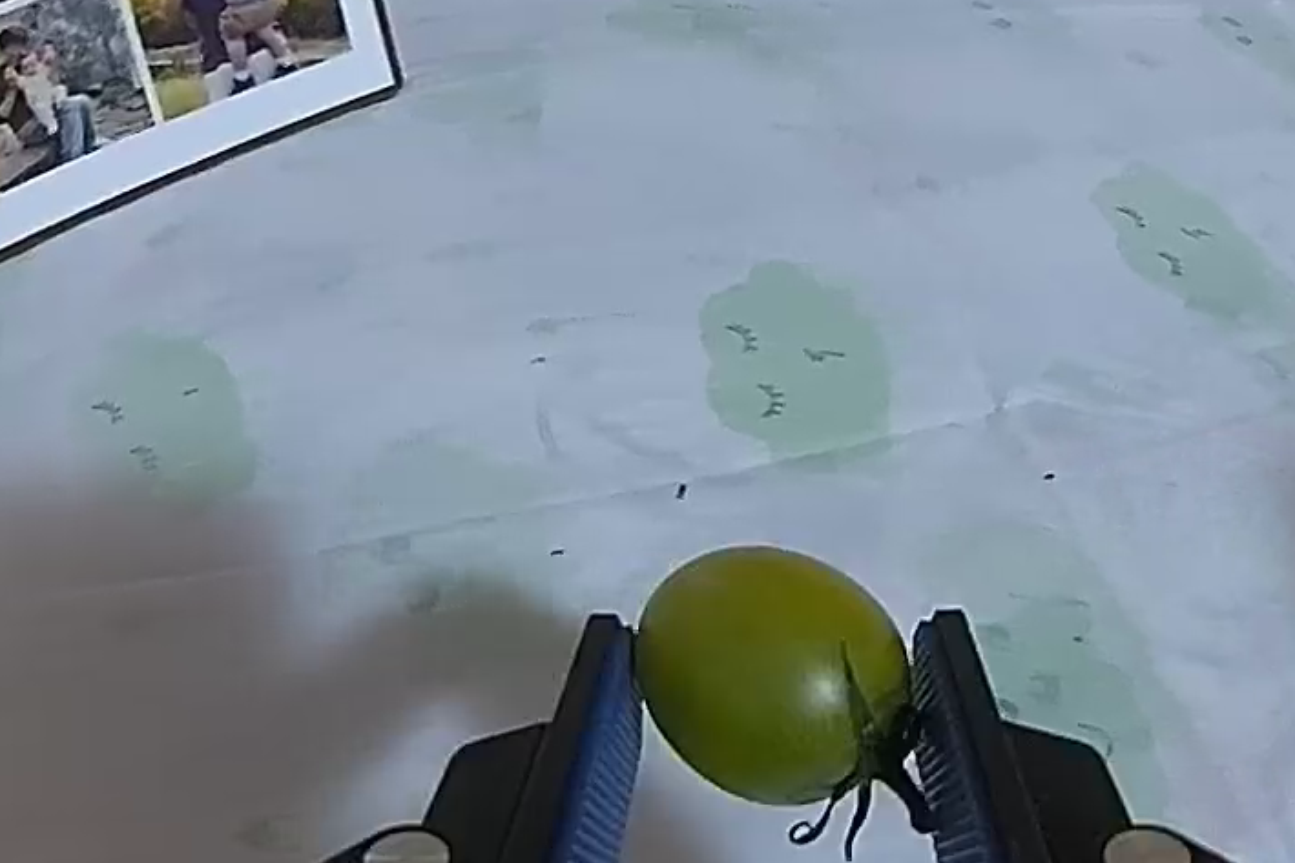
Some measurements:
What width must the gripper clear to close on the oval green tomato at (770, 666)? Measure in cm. 2.7 cm
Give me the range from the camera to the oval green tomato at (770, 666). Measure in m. 0.108 m
